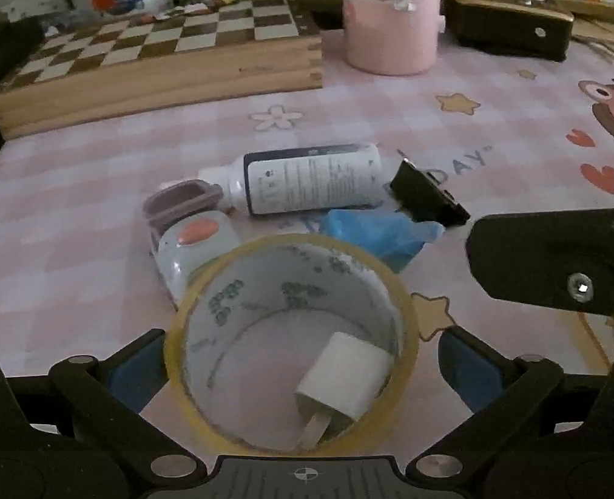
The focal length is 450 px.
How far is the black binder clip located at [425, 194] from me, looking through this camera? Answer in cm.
The camera is 23.0 centimeters from the black binder clip located at [425, 194].
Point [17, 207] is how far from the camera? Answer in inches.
Around 10.3 inches.
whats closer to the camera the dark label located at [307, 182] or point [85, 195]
Going with the dark label located at [307, 182].
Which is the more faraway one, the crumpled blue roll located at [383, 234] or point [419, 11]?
The farther one is point [419, 11].
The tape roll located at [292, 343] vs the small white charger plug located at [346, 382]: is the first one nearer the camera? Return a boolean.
False
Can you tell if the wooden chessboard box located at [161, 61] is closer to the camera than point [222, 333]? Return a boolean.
False
